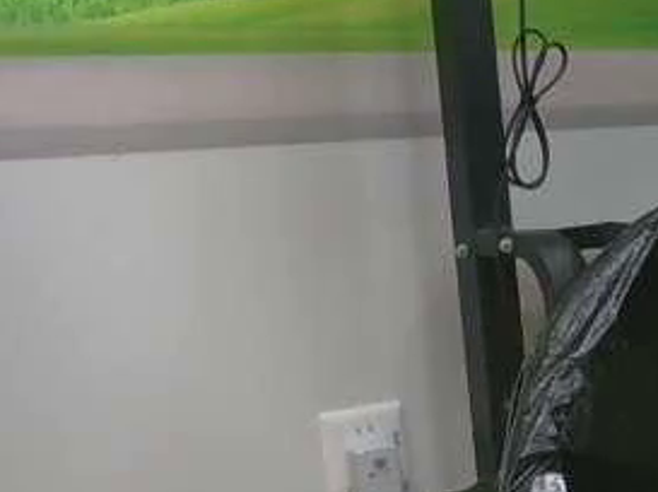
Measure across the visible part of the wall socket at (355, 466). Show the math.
Actual size ≈ 7.7 cm
Opposite edges: (325, 469), (404, 463)
Apparent size = sqrt((404 - 325)^2 + (469 - 463)^2) = 79 px
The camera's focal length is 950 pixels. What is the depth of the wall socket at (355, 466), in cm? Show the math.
Depth = focal length * actual size / apparent size = 950 * 7.7 / 79 = 92.6 cm
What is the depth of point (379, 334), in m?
0.93
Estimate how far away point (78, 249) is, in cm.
81.0
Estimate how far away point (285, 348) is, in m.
0.89
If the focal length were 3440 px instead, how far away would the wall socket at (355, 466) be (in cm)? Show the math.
Depth = focal length * actual size / apparent size = 3440 * 7.7 / 79 = 335.3 cm
